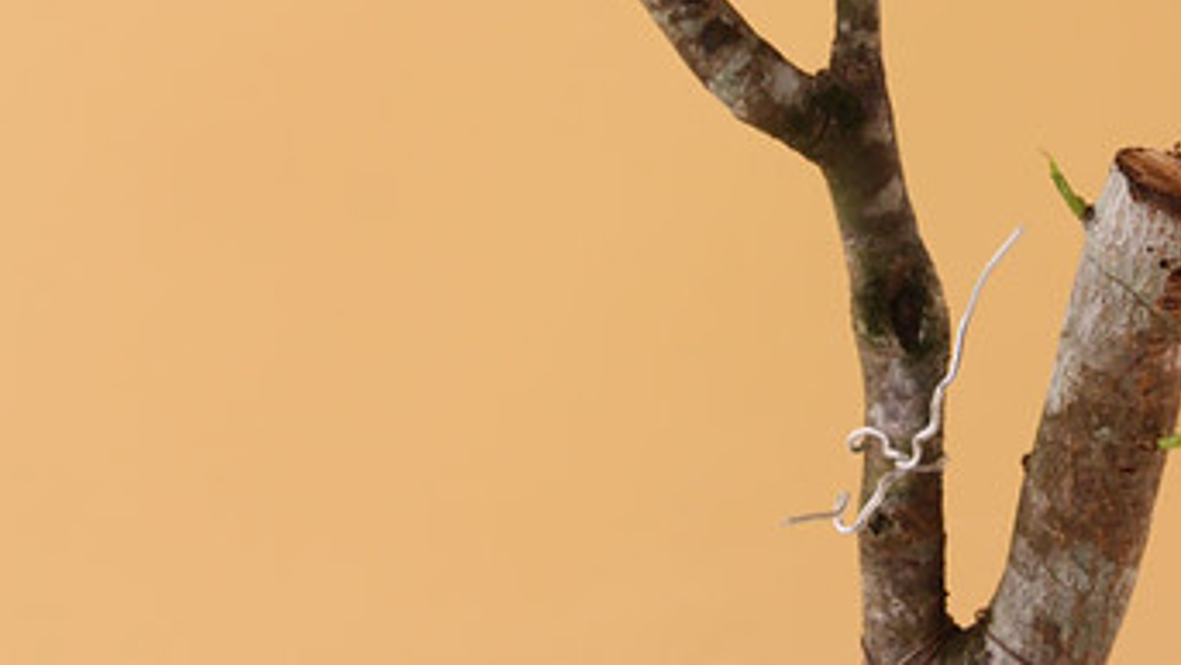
lens-to-tree branch at (x=872, y=170) distance:
74 cm
spatial distance the tree branch at (x=872, y=170) to the white wire at (x=921, y=435):
7 cm
